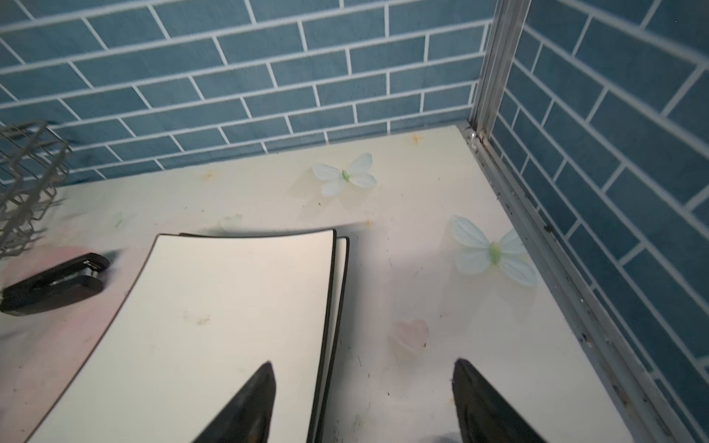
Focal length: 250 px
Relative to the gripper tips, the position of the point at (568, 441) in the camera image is lower.
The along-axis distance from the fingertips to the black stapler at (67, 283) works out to 7 inches.
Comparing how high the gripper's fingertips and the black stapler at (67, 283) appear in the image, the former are lower.
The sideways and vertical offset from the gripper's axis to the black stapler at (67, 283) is 14 inches left and 4 inches down.
